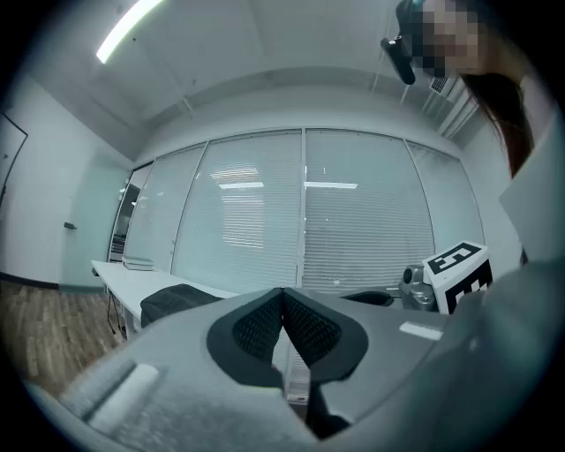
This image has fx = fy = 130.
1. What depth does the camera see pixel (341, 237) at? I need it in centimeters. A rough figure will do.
86 centimeters
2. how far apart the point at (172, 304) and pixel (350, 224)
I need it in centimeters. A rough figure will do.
104 centimeters
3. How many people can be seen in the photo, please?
One person
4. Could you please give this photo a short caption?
Gripper's view of a bright office
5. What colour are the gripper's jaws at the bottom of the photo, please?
The gripper's jaws are black.
